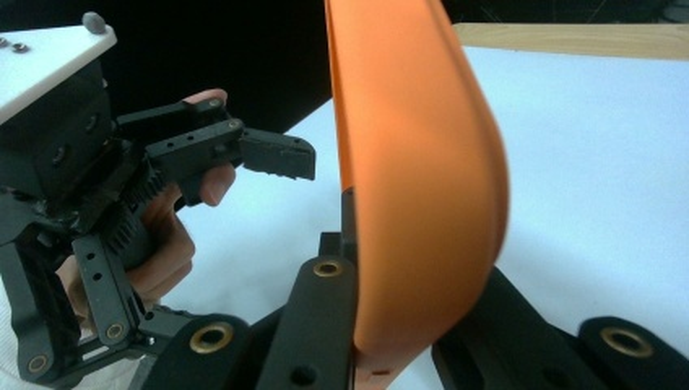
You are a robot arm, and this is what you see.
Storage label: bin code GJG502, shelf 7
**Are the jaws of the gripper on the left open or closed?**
Open

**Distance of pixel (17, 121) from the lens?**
Estimated at 13.0 cm.

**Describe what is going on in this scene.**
A smooth orange object is held upright in the black gripper closest to the camera. On the left, a hand is around a second black gripper with a white top plate. Below them is a pale white-blue surface, with a dark background and a strip of light wood behind.

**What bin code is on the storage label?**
The bin code on the label is GJG502.

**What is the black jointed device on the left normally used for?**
Gripping and picking up objects

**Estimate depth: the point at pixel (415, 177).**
Around 4.5 cm.

